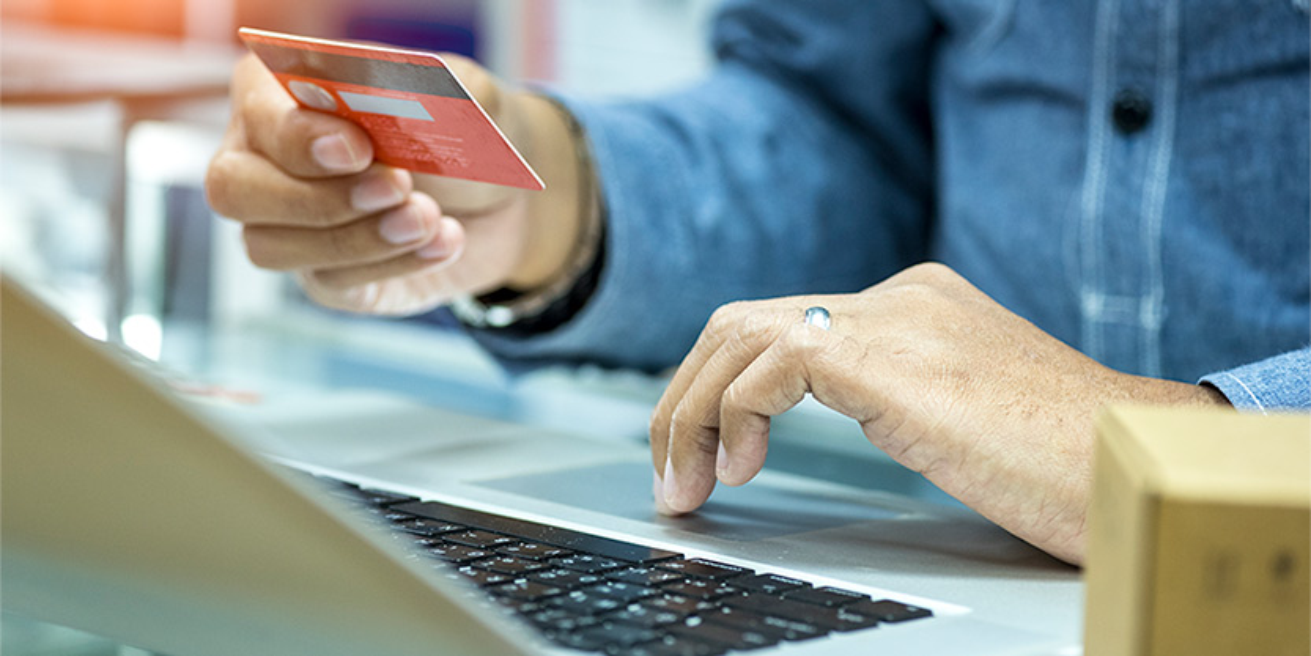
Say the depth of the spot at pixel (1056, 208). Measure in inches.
Roughly 30.2 in
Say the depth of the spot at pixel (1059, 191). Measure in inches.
Roughly 30.1 in
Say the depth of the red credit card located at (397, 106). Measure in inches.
Roughly 22.3 in
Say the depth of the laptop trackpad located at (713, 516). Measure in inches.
Roughly 21.2 in
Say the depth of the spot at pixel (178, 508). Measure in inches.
Roughly 14.2 in
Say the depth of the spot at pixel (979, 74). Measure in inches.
Roughly 31.6 in
